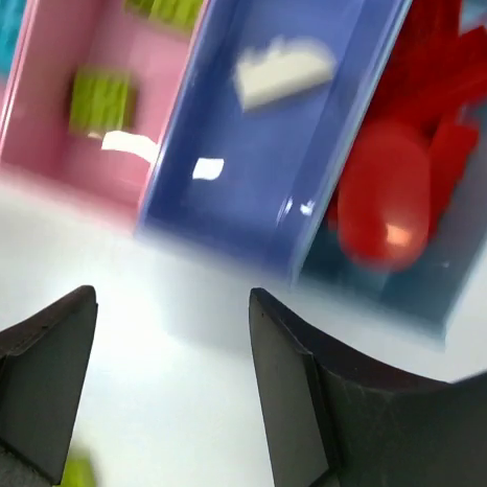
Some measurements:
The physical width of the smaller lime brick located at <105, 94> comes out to 1.4 inches.
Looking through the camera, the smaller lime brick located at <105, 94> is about 9.2 inches away.
